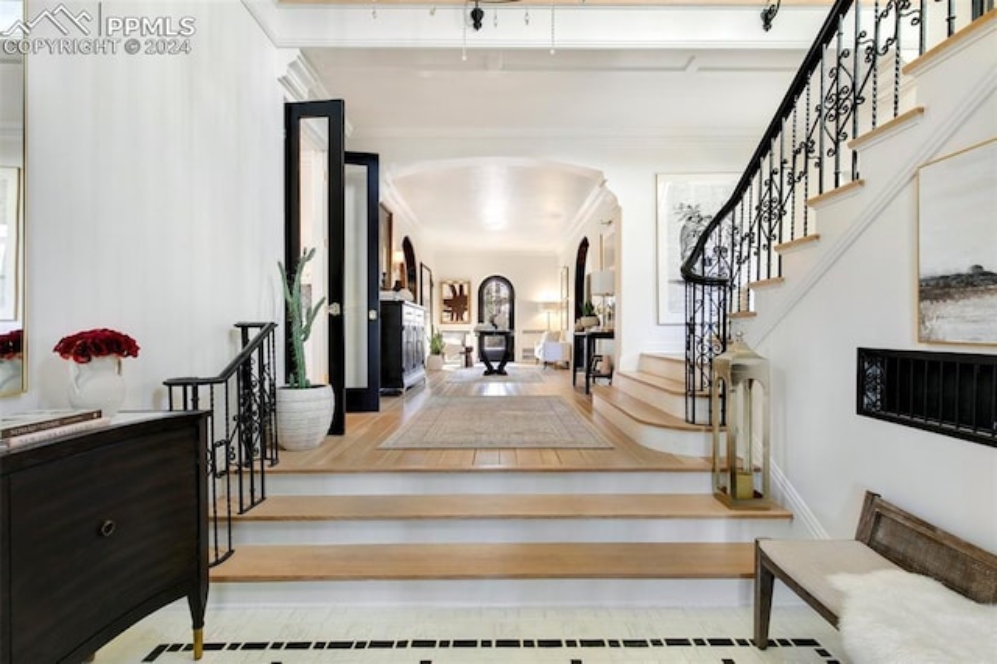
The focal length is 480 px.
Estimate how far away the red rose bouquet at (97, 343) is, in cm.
160.5
